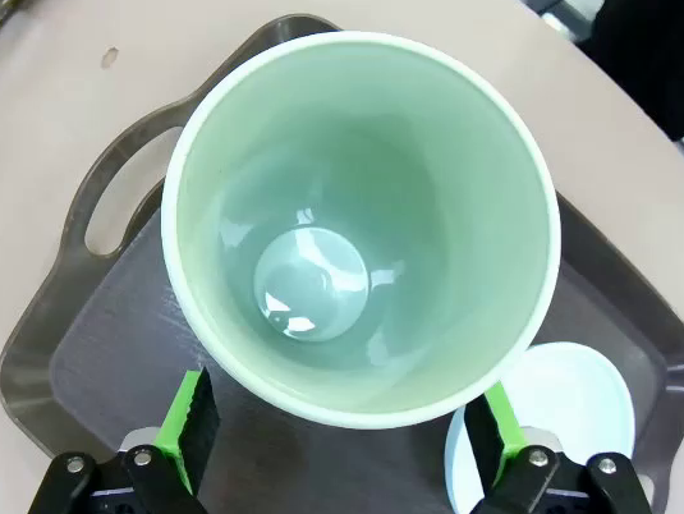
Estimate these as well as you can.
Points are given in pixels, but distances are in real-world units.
the spot at (137,178) → the spot at (578,59) length: 331 mm
the spot at (578,59)/the spot at (170,233) farther from lens: The spot at (578,59)
more distant: the spot at (64,233) or the spot at (27,38): The spot at (27,38)
est. distance the spot at (67,209) to the spot at (27,38): 142 mm
spatial distance the spot at (170,233) to the spot at (92,46): 255 mm
depth at the spot at (137,178): 248 mm
